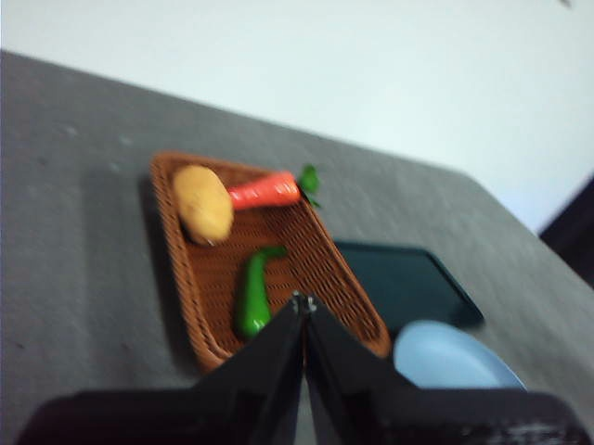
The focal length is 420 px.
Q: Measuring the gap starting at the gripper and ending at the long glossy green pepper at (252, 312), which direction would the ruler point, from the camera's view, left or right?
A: Left.
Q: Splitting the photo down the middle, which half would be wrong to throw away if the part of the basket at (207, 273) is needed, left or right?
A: Left.
